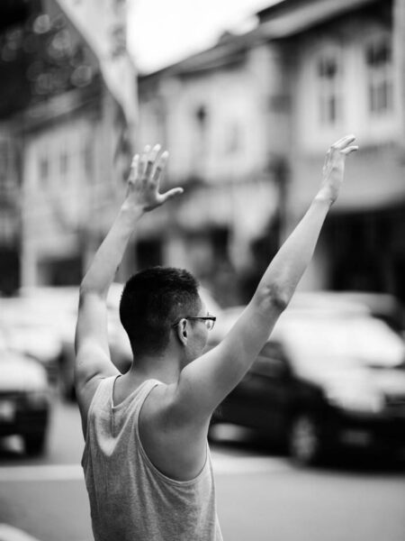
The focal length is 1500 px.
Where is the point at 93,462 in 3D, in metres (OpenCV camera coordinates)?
(-0.29, 0.51, 4.02)

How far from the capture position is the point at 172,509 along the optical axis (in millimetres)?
3747

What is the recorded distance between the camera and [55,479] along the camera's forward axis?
52.2 ft

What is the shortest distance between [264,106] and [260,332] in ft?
111

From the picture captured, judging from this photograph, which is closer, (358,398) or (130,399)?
(130,399)

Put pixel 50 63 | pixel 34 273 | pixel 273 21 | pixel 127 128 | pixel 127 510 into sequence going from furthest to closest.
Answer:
pixel 34 273 → pixel 273 21 → pixel 50 63 → pixel 127 128 → pixel 127 510

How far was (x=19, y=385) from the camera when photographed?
17800 mm

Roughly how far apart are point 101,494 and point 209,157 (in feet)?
125

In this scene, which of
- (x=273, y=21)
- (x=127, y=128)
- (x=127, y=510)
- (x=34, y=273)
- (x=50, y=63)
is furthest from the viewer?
(x=34, y=273)

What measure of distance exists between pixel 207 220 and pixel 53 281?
57.6ft

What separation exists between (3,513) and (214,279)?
26.4 metres

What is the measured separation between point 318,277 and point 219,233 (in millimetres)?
5707

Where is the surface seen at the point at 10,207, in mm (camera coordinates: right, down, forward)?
(-4496, -1464, 35202)

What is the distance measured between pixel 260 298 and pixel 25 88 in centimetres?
1369

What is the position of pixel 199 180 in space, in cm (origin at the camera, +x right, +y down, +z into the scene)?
(-9, -247, 4156)

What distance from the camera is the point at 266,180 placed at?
3755 centimetres

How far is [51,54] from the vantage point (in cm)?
1576

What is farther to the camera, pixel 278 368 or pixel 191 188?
pixel 191 188

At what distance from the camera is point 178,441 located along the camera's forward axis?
3.71m

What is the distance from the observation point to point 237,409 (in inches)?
756

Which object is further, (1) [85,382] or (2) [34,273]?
(2) [34,273]

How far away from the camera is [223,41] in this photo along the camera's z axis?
3888cm

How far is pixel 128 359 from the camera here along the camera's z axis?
17.4 m
